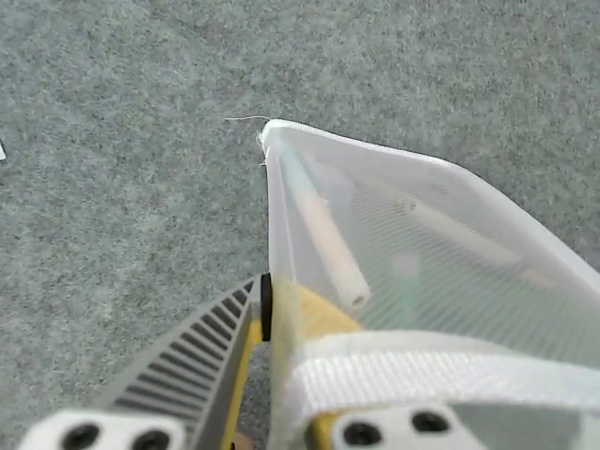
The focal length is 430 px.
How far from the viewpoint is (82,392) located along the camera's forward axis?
0.845 feet

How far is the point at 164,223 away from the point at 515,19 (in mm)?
285

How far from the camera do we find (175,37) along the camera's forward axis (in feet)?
0.868

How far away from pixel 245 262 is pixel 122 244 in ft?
0.249

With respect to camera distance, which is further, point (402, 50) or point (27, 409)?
point (402, 50)

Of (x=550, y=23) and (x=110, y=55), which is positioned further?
(x=550, y=23)

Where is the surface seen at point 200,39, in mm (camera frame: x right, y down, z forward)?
(-55, -113, 267)

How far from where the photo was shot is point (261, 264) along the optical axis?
10.91 inches

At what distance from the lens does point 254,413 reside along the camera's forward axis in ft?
0.908

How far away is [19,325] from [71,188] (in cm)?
8.6

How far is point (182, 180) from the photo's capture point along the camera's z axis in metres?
0.267

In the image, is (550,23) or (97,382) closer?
(97,382)

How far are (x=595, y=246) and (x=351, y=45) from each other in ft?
0.775

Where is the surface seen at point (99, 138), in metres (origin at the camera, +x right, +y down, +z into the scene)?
(-0.113, -0.050, 0.258)

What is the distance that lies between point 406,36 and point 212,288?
0.214 meters

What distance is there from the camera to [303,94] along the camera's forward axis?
280 millimetres

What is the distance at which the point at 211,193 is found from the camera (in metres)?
0.270

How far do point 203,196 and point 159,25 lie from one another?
0.107 meters

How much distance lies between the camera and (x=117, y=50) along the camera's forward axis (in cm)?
25.9

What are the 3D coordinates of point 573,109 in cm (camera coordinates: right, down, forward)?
(21.1, -8.3, 31.8)

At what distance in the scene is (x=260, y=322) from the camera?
0.402 ft
